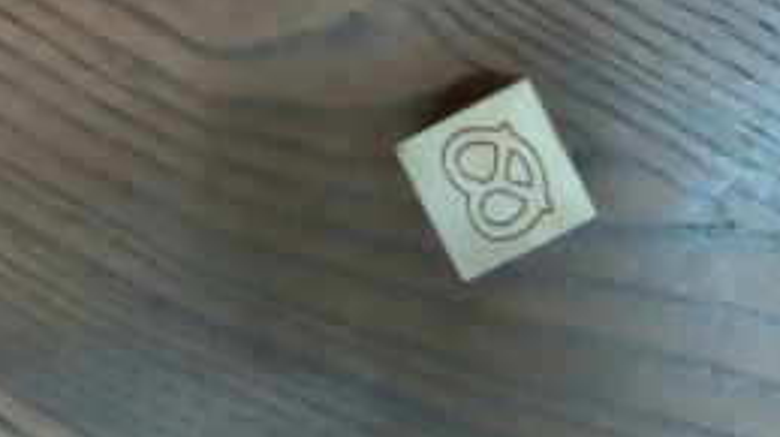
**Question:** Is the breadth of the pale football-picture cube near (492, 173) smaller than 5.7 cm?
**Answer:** yes

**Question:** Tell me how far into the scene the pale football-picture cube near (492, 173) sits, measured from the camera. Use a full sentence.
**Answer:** The distance from the camera to the pale football-picture cube near (492, 173) is 19.0 cm.

